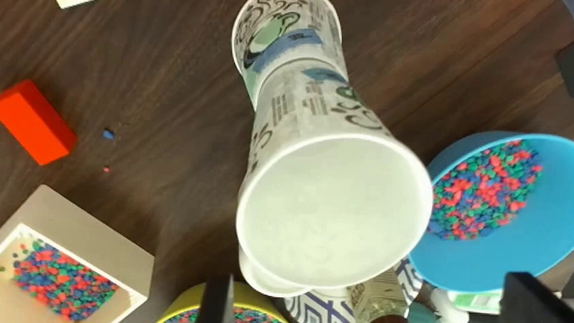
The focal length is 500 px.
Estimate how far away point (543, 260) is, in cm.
52.0
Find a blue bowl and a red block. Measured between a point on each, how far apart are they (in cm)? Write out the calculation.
Blue bowl: pixel (465, 265), depth ~ 54.6 cm
Red block: pixel (22, 108), depth ~ 39.0 cm
Difference in the image plane ~ 42.5 cm
Depth difference = 54.6 - 39.0 = 15.6 cm
Distance = sqrt(difference in the image plane**2 + depth difference**2) = sqrt(42.5**2 + 15.6**2) = 45.3 cm
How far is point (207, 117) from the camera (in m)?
0.440
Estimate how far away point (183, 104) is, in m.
0.431
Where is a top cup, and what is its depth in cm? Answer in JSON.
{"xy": [286, 26], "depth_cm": 33.7}
